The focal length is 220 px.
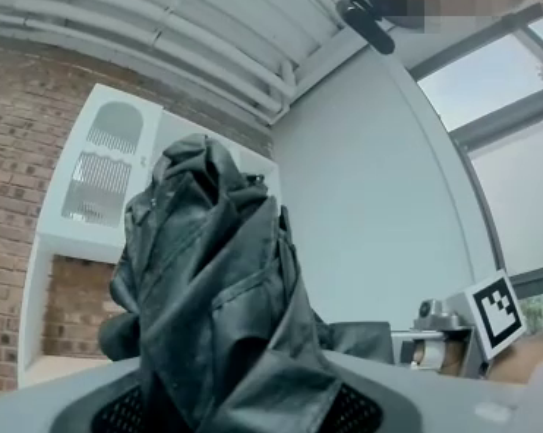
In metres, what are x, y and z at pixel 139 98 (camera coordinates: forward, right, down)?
(0.805, -0.540, -0.529)

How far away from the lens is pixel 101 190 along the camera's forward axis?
23.22 inches

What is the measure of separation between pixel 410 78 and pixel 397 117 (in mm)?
295

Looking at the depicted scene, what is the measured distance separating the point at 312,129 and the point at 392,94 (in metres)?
0.619

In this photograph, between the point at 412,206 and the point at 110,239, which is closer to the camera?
the point at 110,239

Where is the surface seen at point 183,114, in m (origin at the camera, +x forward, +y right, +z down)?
(1.394, -0.575, -0.715)

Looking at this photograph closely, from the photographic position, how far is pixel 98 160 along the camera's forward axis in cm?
61.0

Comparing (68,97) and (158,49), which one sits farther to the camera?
(158,49)

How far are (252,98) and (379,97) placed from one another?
863 mm

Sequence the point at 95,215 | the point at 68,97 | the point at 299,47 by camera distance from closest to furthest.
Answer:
the point at 95,215
the point at 68,97
the point at 299,47

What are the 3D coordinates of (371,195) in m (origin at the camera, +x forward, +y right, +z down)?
(1.240, 0.561, -0.126)

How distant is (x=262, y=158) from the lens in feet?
4.145

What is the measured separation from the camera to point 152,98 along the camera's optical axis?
1.258 m

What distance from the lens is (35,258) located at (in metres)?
0.395

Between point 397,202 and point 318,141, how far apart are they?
75.0cm

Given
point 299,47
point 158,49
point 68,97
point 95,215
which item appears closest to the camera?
point 95,215

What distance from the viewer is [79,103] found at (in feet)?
2.927

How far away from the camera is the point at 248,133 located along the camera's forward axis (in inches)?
71.65

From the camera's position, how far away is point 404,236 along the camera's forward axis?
3.447ft

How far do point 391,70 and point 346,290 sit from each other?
1422 mm

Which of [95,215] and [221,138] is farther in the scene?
[221,138]

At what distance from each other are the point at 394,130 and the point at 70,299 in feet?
5.947

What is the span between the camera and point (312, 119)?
1.721 meters
